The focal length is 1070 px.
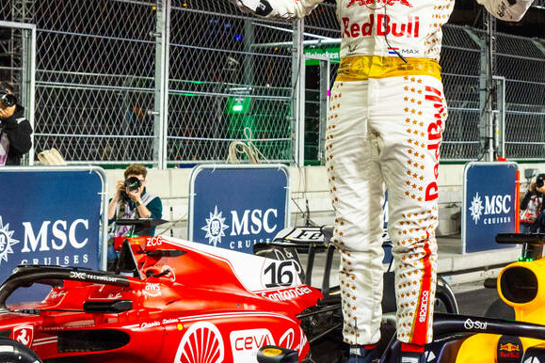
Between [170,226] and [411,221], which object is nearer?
[411,221]

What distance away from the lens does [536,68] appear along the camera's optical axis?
18322 mm

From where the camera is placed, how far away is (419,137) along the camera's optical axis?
3.69 meters

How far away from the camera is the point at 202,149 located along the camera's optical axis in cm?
1255

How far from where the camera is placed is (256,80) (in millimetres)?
13274

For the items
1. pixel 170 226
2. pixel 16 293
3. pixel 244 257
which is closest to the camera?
pixel 244 257

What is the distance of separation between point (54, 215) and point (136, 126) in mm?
3415

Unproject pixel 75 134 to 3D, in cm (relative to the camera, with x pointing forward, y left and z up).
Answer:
(1145, 206, 50)

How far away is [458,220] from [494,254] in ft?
12.1

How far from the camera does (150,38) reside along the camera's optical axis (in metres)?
11.8

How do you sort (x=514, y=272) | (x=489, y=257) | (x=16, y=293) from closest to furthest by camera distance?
1. (x=514, y=272)
2. (x=16, y=293)
3. (x=489, y=257)

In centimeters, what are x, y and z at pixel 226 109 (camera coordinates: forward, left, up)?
(1284, 55, 86)

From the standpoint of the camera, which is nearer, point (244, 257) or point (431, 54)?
point (431, 54)

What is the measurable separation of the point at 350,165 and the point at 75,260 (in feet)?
17.5

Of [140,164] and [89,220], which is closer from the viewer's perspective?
[89,220]

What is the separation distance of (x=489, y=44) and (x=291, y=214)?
6.72 meters

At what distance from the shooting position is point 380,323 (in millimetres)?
3870

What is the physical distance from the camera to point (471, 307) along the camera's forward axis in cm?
977

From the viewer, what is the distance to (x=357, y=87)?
3778 mm

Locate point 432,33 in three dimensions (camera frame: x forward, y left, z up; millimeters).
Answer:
(3828, -578, 536)

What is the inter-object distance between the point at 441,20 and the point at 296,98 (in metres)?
9.79

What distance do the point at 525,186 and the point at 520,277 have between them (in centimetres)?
1102

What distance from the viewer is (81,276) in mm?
5355
